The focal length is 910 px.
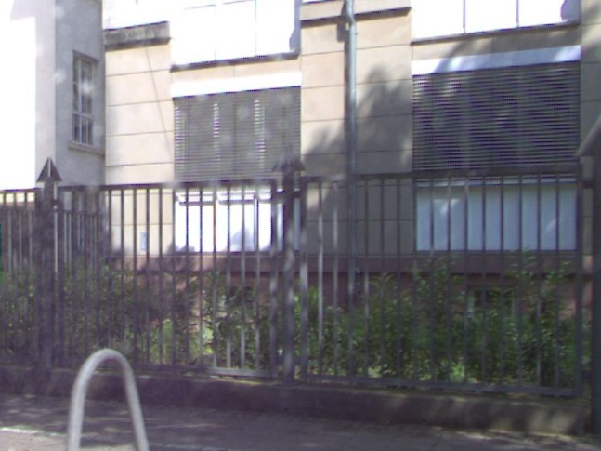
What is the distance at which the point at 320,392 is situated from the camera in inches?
311

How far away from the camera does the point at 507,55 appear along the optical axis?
44.1 ft

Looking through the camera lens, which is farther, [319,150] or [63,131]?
[63,131]

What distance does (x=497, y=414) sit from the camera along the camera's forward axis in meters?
7.51

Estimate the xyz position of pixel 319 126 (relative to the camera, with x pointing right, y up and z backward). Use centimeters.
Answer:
(22, 142, -1416)

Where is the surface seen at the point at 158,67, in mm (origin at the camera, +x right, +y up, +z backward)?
(-2337, 2492, -14910)

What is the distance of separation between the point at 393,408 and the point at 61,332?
461 cm

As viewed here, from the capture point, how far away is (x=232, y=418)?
773 cm

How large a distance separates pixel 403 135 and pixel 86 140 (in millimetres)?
12607

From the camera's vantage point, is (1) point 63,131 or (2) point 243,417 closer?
(2) point 243,417

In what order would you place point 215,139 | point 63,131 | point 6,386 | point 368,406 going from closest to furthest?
point 368,406 < point 6,386 < point 215,139 < point 63,131

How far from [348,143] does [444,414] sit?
6952 millimetres

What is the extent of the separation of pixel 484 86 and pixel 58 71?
1090 centimetres

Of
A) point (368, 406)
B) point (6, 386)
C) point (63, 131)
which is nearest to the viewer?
point (368, 406)

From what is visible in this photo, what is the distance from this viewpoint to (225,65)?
48.0 ft

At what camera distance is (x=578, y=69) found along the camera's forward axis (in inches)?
522

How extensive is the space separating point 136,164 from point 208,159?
127 cm

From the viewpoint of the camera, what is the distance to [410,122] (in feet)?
45.2

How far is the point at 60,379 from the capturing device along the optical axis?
860 centimetres

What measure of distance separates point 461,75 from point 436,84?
373 mm

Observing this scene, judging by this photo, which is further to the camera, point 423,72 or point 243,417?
point 423,72

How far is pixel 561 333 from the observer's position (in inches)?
299

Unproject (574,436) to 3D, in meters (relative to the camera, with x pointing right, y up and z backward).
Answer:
(1.97, -1.51, -7.34)
